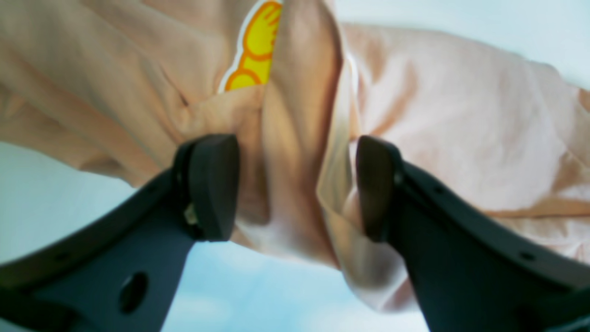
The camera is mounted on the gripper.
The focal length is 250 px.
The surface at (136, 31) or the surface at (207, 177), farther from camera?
The surface at (136, 31).
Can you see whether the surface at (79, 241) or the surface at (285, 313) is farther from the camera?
The surface at (285, 313).
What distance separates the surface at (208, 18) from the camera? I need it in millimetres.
167 mm.
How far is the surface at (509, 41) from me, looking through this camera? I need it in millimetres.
175 mm.
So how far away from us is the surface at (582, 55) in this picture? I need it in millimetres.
174 mm.
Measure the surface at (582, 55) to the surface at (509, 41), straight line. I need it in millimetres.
54 mm.
